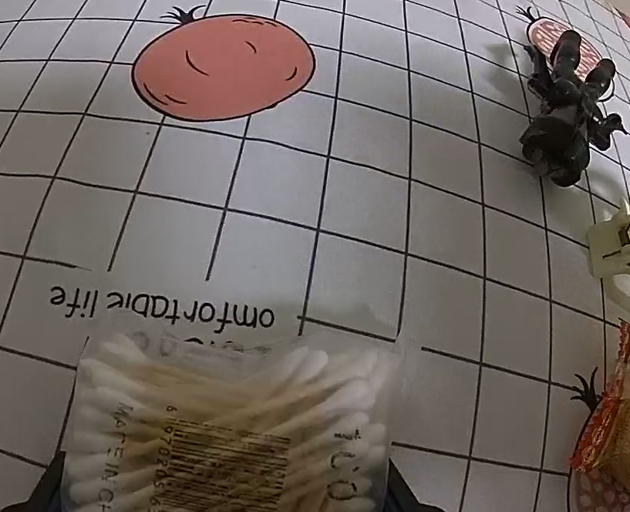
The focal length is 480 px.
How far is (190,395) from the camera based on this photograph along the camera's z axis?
0.093m

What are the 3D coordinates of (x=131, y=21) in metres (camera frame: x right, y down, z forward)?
(-0.072, -0.105, 0.176)

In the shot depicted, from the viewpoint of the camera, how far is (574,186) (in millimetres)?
182

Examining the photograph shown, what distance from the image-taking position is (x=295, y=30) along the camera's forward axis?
0.612 feet

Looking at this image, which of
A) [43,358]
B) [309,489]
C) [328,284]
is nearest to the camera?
[309,489]

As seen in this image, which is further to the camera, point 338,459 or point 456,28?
point 456,28

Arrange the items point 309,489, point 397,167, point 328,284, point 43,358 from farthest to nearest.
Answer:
point 397,167, point 328,284, point 43,358, point 309,489

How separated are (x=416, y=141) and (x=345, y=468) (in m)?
0.121

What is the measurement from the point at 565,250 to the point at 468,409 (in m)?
0.078

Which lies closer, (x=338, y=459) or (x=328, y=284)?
(x=338, y=459)

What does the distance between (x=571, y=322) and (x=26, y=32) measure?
0.817ft

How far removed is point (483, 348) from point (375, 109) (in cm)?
9.3

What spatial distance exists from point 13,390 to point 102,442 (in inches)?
1.89

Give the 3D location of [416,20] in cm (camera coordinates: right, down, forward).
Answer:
(5.3, -11.4, 20.6)

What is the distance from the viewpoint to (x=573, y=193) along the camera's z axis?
180mm

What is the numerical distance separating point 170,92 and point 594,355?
180mm

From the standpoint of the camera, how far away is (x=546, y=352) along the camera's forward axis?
5.78 inches

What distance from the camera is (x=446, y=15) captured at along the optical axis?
0.702 ft

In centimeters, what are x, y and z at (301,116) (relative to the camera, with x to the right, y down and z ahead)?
(-0.3, -5.0, 16.5)

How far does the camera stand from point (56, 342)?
0.385 feet

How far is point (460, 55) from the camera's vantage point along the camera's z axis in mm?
201

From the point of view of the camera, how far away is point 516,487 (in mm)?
126

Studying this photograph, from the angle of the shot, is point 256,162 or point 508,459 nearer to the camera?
point 508,459
